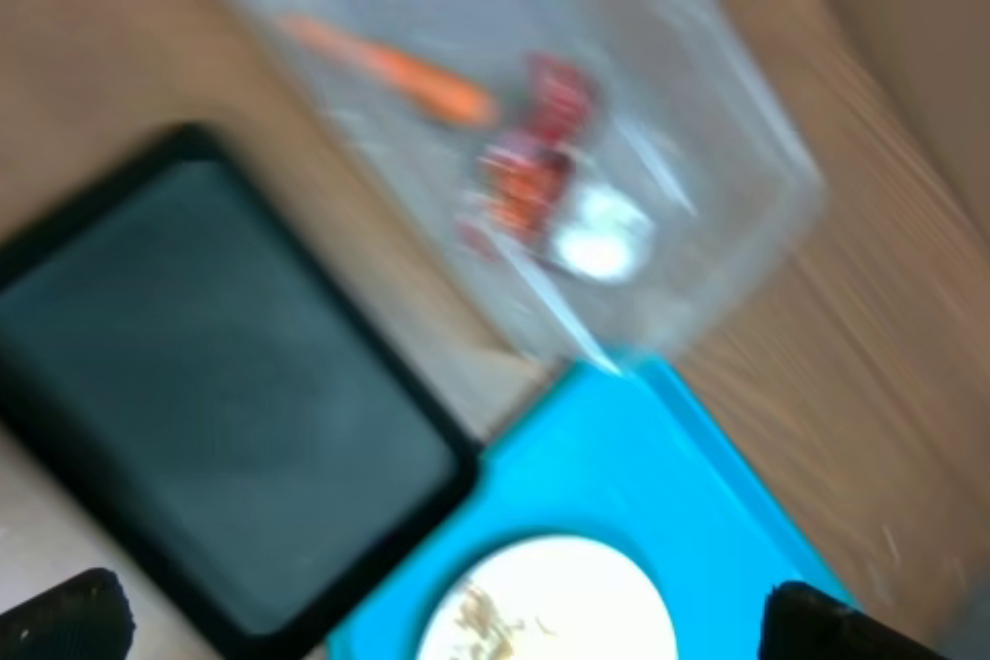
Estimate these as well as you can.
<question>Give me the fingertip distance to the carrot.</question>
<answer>The Euclidean distance from the gripper fingertips to the carrot is 36.0 centimetres.</answer>
